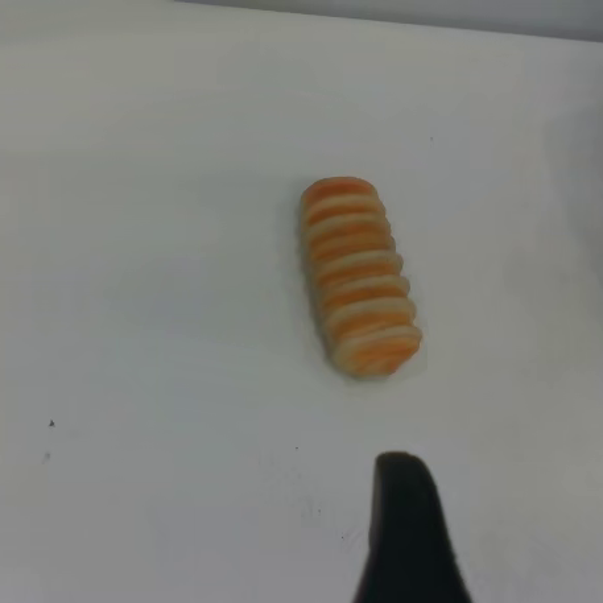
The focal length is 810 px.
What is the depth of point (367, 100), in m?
0.644
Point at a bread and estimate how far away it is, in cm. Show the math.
Pixel: (366, 310)
Edge pixels: (312, 288), (401, 265)
Apparent size = √((401 - 312)² + (288 - 265)²) = 92 px
True size ≈ 6.1 cm
Depth = focal length · true size / apparent size = 810 · 6.1 / 92 = 53.7 cm
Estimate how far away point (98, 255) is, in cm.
55.8
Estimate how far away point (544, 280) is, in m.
0.586
